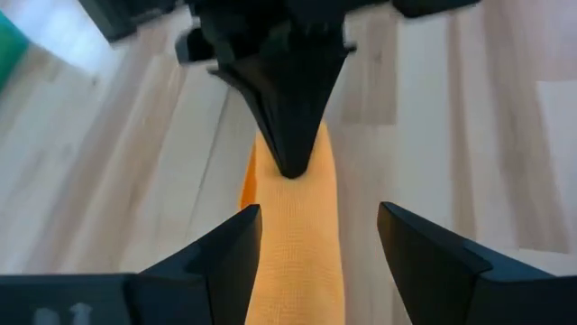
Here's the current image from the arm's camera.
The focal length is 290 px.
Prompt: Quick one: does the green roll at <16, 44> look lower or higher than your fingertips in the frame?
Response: Higher.

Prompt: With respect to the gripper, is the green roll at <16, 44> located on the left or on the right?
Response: Left.

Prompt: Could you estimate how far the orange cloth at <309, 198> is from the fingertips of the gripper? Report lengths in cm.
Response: 5.9 cm.

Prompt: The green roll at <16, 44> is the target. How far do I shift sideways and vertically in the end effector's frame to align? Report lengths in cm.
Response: 31.6 cm left and 7.2 cm up.

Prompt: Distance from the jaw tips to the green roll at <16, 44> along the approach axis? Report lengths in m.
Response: 0.250 m.

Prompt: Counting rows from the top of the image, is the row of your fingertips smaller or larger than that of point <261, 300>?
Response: Smaller.

